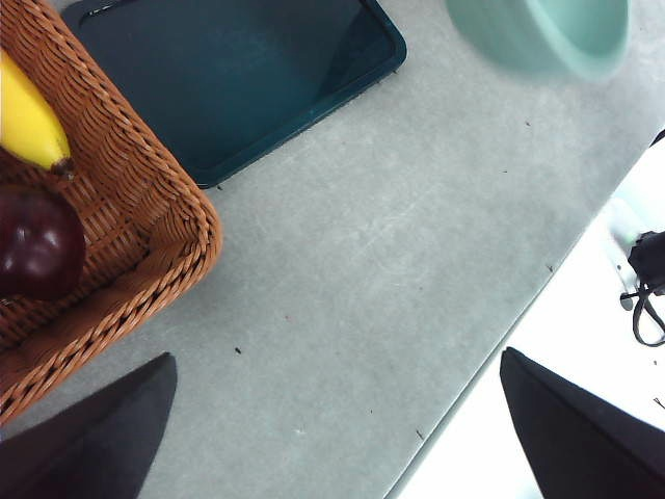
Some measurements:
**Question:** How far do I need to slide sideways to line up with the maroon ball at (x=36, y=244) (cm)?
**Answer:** About 15.7cm to the left, I think.

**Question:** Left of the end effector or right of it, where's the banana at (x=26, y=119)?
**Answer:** Left, no doubt.

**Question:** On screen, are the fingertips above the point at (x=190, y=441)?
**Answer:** Yes.

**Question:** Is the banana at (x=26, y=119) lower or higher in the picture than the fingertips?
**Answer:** In the picture, the banana at (x=26, y=119) appears higher than the fingertips.

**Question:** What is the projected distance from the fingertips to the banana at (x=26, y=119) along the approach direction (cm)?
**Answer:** About 17.7cm, forward only.

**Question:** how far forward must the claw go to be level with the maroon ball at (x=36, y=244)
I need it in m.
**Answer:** Still 0.124m.

